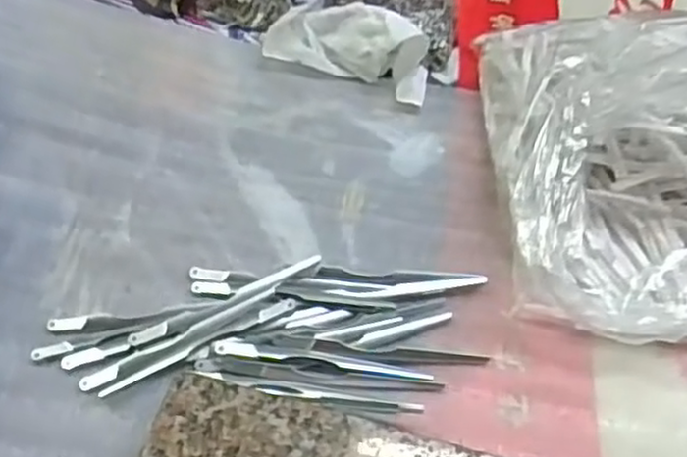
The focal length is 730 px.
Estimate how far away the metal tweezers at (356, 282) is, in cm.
37.2
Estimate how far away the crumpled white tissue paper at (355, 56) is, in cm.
43.2
